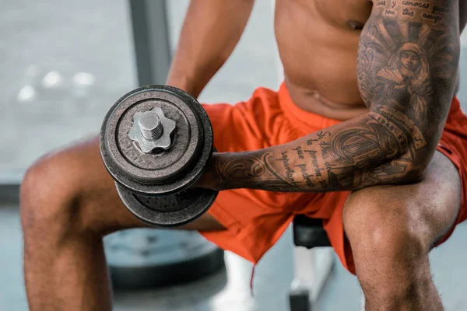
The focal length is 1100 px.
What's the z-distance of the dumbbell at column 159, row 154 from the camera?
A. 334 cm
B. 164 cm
B.
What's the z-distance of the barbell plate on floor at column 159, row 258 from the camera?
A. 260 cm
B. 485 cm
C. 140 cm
A.
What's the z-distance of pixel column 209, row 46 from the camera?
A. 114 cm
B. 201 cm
B.
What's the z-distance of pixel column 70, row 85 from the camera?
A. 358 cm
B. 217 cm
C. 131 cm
A.
